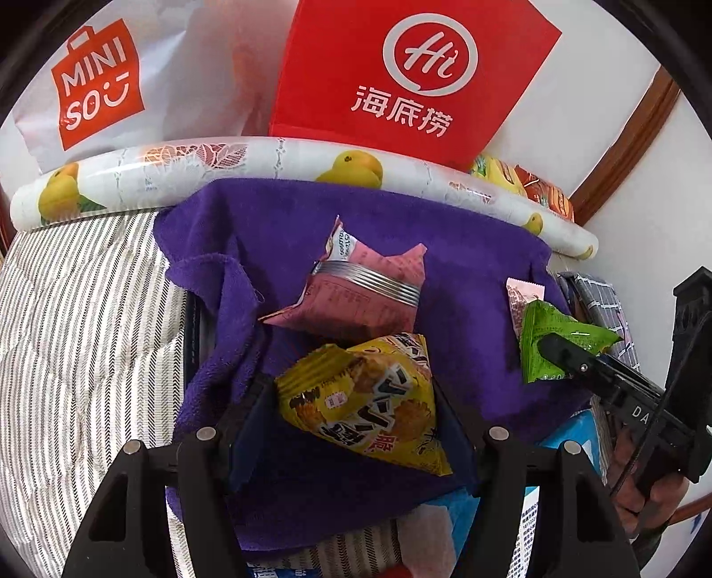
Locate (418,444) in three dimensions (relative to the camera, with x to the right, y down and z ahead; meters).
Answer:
(0.026, 0.052, 0.093)

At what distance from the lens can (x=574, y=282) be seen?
29.3 cm

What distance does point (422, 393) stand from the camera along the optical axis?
8.6cm

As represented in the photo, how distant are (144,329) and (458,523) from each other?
0.628 feet

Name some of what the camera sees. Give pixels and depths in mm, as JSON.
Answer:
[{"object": "pink packet", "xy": [361, 294], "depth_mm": 130}, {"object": "purple towel", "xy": [467, 267], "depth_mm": 243}, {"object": "yellow packet", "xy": [365, 400], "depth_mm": 85}]

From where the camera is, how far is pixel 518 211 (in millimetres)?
262

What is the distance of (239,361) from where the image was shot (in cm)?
12.4

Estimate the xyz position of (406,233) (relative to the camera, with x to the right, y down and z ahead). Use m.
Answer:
(0.046, -0.065, 0.224)

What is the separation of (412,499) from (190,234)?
181 millimetres

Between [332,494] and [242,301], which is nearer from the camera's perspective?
[332,494]

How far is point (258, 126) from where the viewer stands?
8.64 inches

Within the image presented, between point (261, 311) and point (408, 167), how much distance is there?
0.163 meters

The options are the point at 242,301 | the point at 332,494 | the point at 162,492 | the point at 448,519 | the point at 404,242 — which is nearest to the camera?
the point at 162,492

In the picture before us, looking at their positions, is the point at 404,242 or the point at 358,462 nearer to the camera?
the point at 358,462

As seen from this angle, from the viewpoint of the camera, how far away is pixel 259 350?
0.136 meters

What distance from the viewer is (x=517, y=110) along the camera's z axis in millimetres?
297

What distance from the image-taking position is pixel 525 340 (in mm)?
175

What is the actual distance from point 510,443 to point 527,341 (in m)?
0.138
